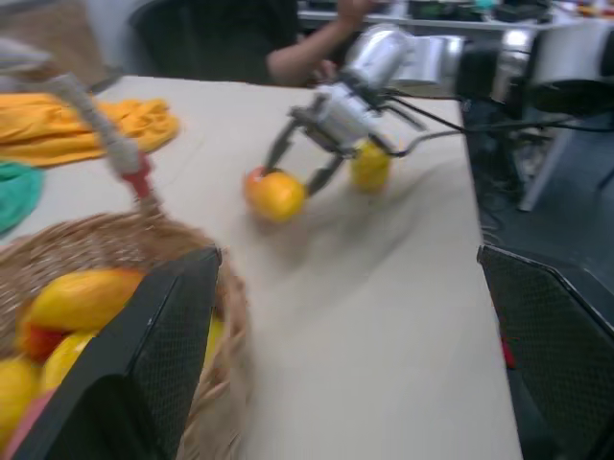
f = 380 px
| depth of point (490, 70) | 0.361 metres |
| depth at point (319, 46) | 0.845 metres |
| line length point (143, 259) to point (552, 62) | 0.389 metres |
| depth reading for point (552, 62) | 0.321 metres |
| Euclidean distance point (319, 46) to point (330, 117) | 0.585 metres |
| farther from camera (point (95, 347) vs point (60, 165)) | point (60, 165) |
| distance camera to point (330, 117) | 0.351 metres |
